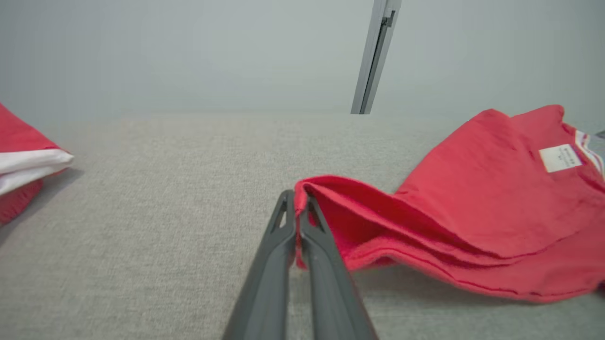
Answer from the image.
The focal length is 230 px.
- the surface at (419,175) observed depth (cm): 21
- distance camera to the surface at (478,203) (cm): 19
- larger camera distance the surface at (444,34) or the surface at (451,318): surface at (444,34)
- the surface at (551,172) camera distance (cm): 22
